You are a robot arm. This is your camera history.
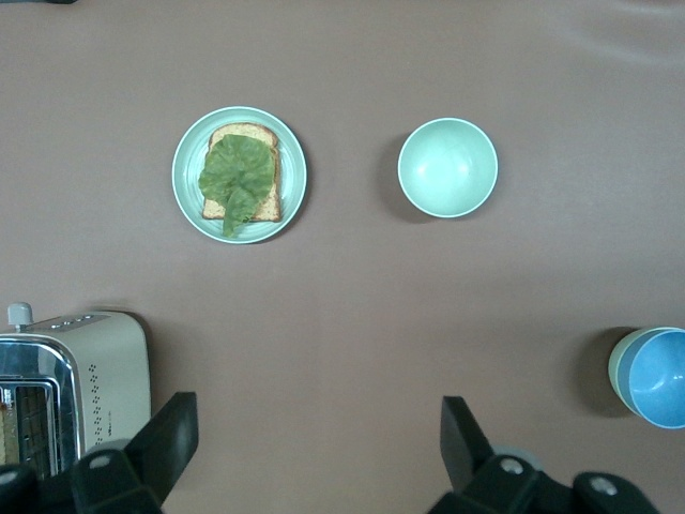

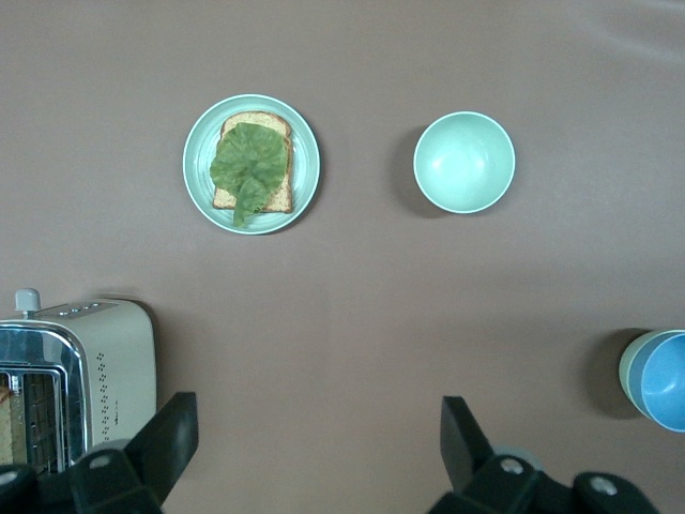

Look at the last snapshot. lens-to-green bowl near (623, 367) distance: 23.0 inches.
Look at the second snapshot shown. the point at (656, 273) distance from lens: 23.8 inches.
